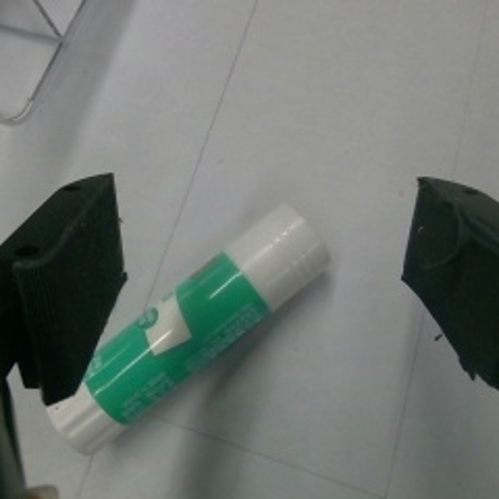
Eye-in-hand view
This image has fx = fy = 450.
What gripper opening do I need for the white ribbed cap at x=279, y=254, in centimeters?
About 2.5 centimeters, judging by the image.
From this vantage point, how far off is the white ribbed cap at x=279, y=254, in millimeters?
138 millimeters.
